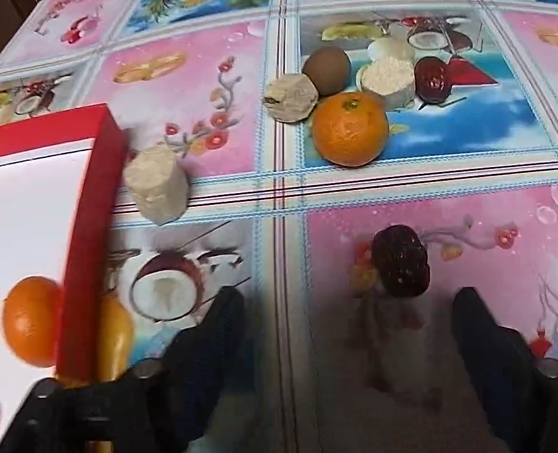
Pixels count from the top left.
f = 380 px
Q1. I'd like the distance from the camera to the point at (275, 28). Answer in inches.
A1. 8.8 inches

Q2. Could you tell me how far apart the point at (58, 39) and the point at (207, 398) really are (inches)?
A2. 13.3 inches

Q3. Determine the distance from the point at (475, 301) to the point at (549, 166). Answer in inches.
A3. 3.7 inches

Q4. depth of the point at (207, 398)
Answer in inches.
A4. 3.5 inches

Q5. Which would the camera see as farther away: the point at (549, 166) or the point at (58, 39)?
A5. The point at (58, 39)

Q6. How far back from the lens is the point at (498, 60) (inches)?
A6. 7.1 inches

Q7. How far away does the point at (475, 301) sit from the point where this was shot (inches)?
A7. 3.9 inches

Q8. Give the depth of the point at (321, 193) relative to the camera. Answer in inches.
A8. 6.2 inches

